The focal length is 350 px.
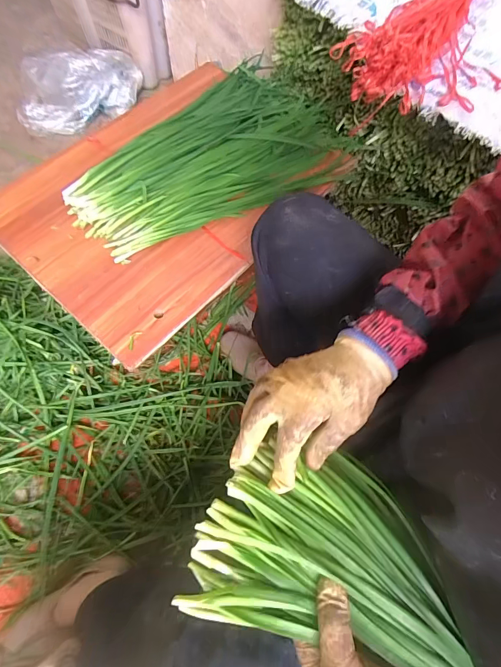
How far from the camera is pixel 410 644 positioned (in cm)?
26.0

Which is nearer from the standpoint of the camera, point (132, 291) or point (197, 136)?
point (132, 291)

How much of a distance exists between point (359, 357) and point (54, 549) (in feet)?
2.234

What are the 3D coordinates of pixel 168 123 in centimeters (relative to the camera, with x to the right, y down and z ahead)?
(-13.8, -35.5, 59.6)

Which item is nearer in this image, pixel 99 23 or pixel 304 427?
pixel 304 427

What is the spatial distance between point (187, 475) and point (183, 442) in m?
0.064

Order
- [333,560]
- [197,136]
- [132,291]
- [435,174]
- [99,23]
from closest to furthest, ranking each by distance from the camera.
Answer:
1. [333,560]
2. [132,291]
3. [197,136]
4. [435,174]
5. [99,23]

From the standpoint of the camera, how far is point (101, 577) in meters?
0.580

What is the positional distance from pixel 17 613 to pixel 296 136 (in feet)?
3.174

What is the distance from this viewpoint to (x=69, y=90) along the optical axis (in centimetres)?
103.7

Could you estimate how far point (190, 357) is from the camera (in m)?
0.802

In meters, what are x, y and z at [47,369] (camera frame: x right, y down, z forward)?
(-0.414, 0.073, 0.723)

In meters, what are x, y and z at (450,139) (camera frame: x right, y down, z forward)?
(0.348, -0.338, 0.610)

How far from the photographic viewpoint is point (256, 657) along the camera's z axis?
11.79 inches

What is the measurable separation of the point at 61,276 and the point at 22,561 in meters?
0.527

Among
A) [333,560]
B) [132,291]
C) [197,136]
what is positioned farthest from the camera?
[197,136]

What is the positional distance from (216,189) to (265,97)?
0.249 m

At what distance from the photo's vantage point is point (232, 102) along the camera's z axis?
0.651m

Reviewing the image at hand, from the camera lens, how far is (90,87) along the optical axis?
1.054 metres

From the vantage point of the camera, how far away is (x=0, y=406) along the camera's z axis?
727 mm

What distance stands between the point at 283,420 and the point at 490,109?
1.952ft

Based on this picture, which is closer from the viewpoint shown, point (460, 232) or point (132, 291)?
point (460, 232)

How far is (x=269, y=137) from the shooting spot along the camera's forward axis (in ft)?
2.035
